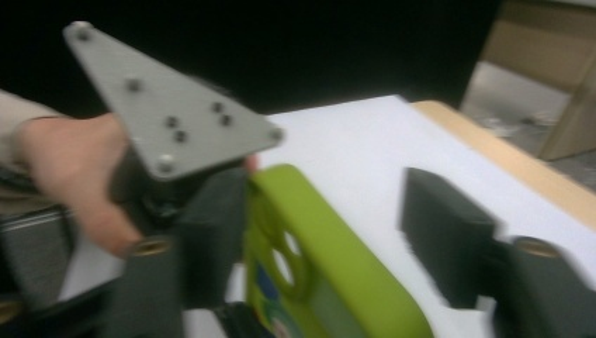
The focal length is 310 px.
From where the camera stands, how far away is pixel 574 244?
30.0 centimetres

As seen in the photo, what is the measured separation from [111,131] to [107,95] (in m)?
0.053

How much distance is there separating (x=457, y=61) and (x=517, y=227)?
115.5 centimetres

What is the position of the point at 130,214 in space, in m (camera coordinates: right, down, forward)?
(-0.082, 0.022, 0.149)

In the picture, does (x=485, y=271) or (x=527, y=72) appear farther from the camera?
(x=527, y=72)

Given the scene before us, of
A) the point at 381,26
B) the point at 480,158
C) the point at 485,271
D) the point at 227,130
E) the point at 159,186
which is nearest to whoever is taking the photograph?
the point at 485,271

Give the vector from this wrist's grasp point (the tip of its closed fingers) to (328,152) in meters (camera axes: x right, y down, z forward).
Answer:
(0.033, -0.030, 0.313)

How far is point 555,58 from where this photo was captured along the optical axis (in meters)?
1.364

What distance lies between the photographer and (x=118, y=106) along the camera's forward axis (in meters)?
0.115

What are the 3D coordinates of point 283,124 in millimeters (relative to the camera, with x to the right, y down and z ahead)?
(-23, -71, 487)

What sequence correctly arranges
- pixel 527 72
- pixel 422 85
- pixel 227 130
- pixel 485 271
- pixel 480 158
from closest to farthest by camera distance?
pixel 485 271
pixel 227 130
pixel 480 158
pixel 422 85
pixel 527 72

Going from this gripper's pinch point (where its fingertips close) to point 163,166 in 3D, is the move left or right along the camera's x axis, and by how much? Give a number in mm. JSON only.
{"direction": "left", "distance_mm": 58}

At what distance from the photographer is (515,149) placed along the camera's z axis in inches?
18.30

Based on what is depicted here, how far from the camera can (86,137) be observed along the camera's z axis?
16.2 cm

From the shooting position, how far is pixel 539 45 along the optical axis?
141.4cm

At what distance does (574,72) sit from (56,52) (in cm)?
184.4

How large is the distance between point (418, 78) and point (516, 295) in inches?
52.96

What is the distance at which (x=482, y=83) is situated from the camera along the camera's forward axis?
7.510 ft

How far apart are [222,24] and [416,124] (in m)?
0.544

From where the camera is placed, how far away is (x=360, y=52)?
3.354 ft

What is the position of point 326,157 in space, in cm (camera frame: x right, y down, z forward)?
(3.9, -1.7, 41.8)

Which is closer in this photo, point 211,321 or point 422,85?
point 211,321

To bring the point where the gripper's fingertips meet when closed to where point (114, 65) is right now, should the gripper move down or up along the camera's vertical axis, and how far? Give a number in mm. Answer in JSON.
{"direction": "up", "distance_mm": 47}

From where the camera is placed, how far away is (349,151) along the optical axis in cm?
42.8

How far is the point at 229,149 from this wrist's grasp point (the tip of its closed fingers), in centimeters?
4.4

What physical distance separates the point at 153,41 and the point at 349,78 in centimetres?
62.3
